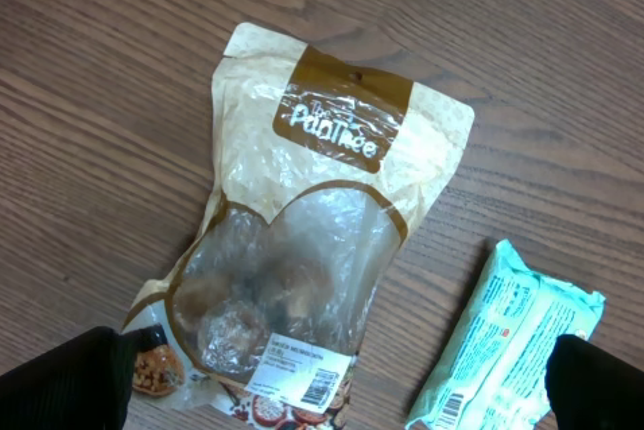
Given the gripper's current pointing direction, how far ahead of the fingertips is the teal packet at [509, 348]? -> 12.3 cm more.
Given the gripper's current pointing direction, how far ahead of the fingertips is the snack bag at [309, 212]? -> 14.7 cm more.
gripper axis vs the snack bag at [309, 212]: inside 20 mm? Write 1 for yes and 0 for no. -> 0
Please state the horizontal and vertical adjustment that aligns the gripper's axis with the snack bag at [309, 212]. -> The sideways and vertical offset from the gripper's axis to the snack bag at [309, 212] is 1.5 cm to the left and 4.3 cm down.
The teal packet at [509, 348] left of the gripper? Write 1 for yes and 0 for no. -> 0
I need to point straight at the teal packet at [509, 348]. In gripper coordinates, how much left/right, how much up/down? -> It's 10.4 cm to the right and 12.1 cm down.
